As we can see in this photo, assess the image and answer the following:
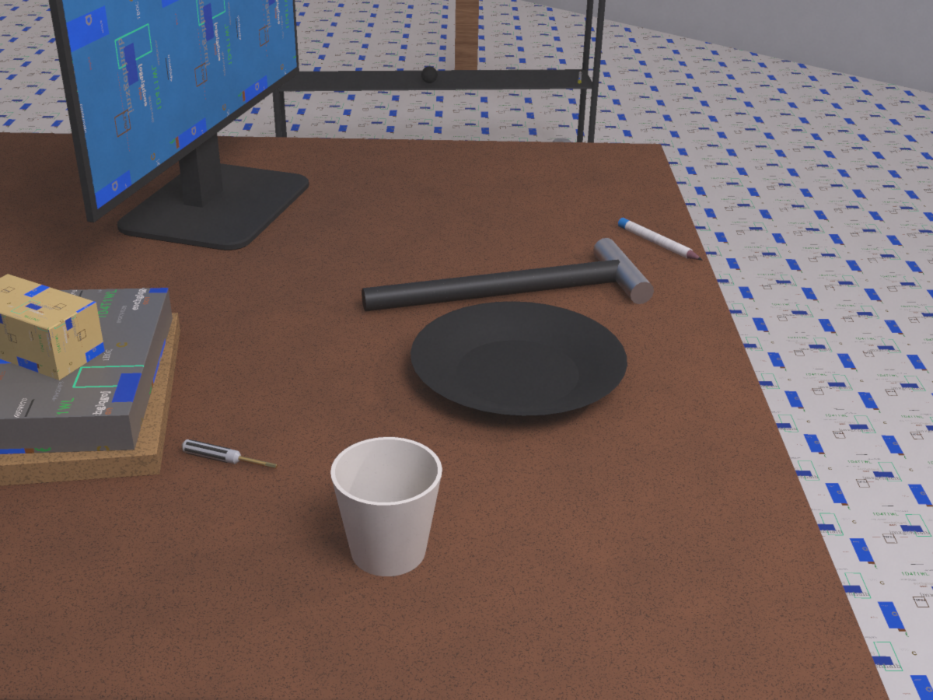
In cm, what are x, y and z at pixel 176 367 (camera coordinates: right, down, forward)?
(-27.9, 1.7, 106.7)

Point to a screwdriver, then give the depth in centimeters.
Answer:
(219, 453), 93.5 centimeters

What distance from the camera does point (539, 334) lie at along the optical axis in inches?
43.99

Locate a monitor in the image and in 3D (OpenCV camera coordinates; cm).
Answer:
(175, 109), at (-32.5, -26.9, 123.9)

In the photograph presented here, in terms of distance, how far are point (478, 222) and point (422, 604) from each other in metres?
0.657

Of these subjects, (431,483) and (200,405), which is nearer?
(431,483)

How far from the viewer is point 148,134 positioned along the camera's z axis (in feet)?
3.914

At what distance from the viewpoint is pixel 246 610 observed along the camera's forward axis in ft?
2.604

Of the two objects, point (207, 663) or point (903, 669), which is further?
point (903, 669)

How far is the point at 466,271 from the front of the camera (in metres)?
1.248

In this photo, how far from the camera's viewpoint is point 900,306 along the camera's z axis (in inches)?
101.78

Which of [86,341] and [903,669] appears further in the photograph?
[903,669]

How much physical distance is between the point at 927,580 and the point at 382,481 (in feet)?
4.178

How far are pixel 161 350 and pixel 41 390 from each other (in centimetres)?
13.7

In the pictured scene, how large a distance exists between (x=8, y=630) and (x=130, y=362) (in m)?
0.268

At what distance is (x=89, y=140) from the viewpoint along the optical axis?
109.0cm

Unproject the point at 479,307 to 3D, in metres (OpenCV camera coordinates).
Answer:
(0.013, -0.043, 1.131)

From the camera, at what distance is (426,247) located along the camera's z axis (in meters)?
1.298

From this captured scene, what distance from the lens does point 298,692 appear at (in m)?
0.731
